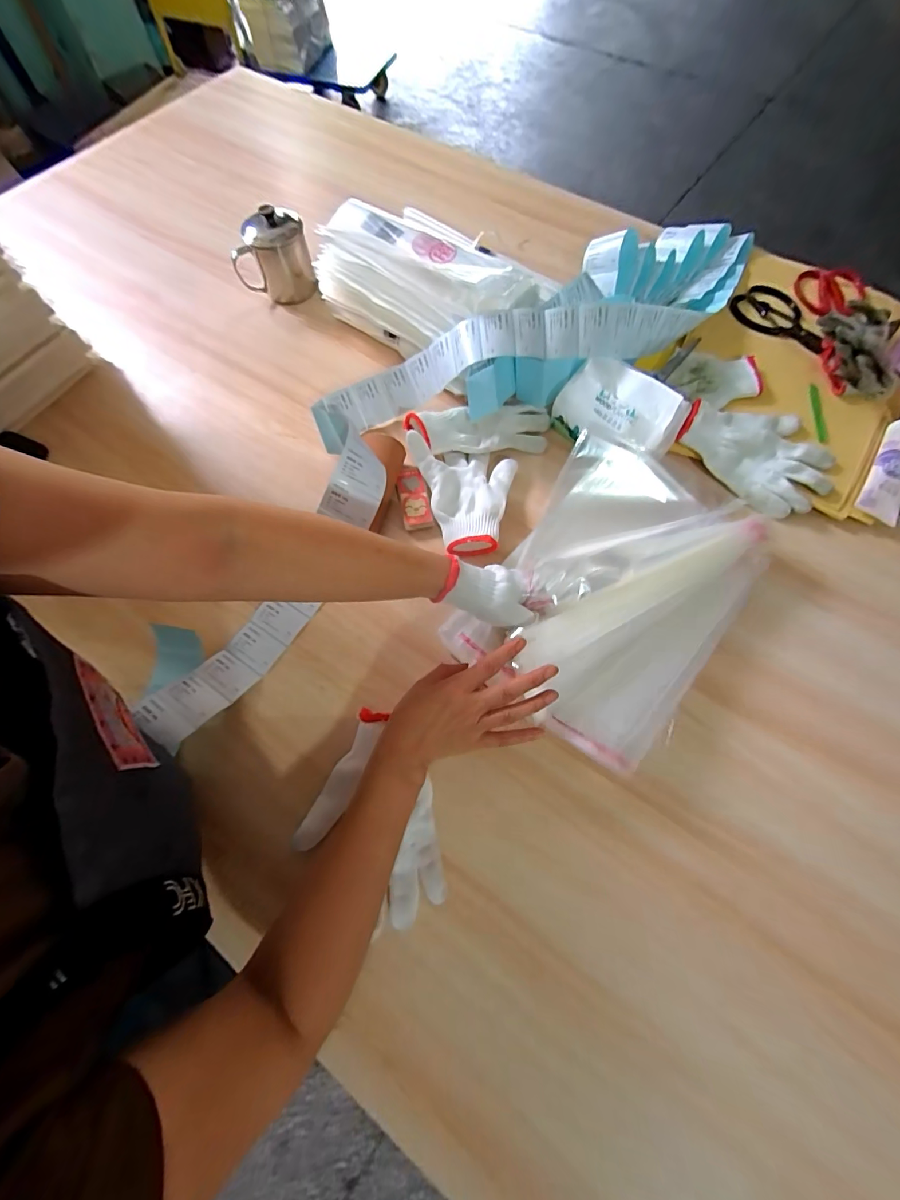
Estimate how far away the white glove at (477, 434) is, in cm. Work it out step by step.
Edge pixels: (404, 428), (550, 425)
Real size: about 19.8 cm
Size in pixels = sqrt((550 - 404)^2 + (428 - 425)^2) = 146 px
Focal length: about 430 px
Depth = focal length * real size / size in pixels = 430 * 19.8 / 146 = 58.3 cm
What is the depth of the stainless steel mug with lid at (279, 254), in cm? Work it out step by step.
Edge pixels: (273, 206), (274, 303)
Real size: about 15.7 cm
Size in pixels = sqrt((274 - 273)^2 + (303 - 206)^2) = 97 px
Depth = focal length * real size / size in pixels = 430 * 15.7 / 97 = 69.6 cm
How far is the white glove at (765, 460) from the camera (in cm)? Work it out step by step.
Edge pixels: (690, 411), (811, 509)
Real size: about 20.6 cm
Size in pixels = sqrt((811 - 690)^2 + (509 - 411)^2) = 156 px
Depth = focal length * real size / size in pixels = 430 * 20.6 / 156 = 56.8 cm
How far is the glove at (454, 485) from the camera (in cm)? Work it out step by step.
Edge pixels: (408, 430), (494, 550)
Real size: about 18.6 cm
Size in pixels = sqrt((494 - 408)^2 + (550 - 430)^2) = 148 px
Depth = focal length * real size / size in pixels = 430 * 18.6 / 148 = 54.0 cm
